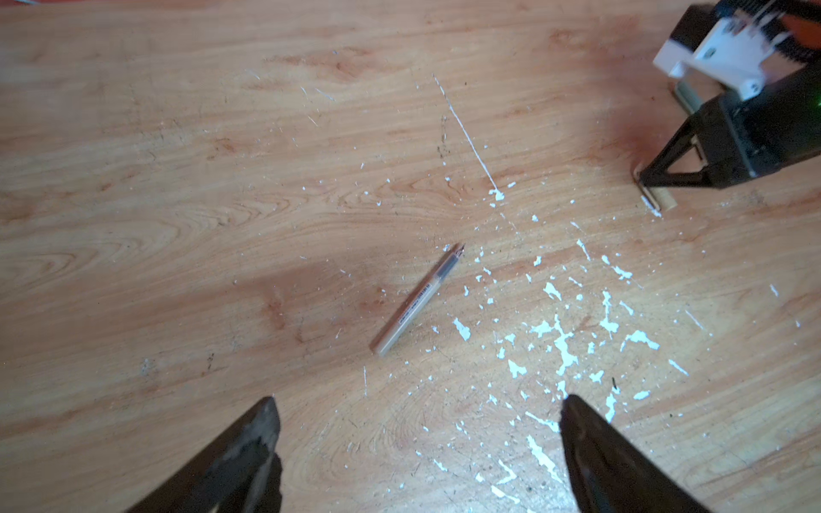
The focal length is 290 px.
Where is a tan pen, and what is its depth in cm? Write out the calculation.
Position in the image: (426, 289)
Edge pixels: (375, 353), (463, 244)
Size in the image = sqrt((463 - 375)^2 + (353 - 244)^2) = 140 px
Actual size ≈ 12.7 cm
Depth = focal length * actual size / size in the image = 290 * 12.7 / 140 = 26.3 cm
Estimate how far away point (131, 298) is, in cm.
25.1
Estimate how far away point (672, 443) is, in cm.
24.4
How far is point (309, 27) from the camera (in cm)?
37.9
